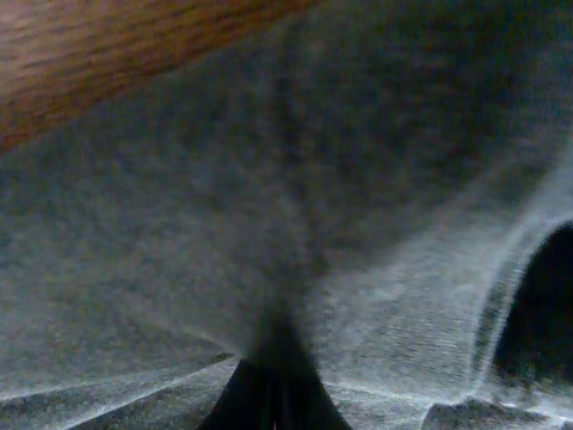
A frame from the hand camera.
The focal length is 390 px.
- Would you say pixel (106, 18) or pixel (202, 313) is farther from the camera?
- Pixel (202, 313).
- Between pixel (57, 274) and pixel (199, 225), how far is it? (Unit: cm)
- Approximately 3.3 centimetres.
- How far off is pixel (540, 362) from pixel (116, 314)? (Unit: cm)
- Approximately 10.2 centimetres.
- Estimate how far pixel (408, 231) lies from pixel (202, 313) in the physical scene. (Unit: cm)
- Approximately 5.0 centimetres.
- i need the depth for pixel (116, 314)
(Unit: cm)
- Approximately 8.9 centimetres.
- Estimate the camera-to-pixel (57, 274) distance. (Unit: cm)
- Approximately 8.1 centimetres.
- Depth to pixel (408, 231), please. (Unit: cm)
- Approximately 7.8 centimetres.
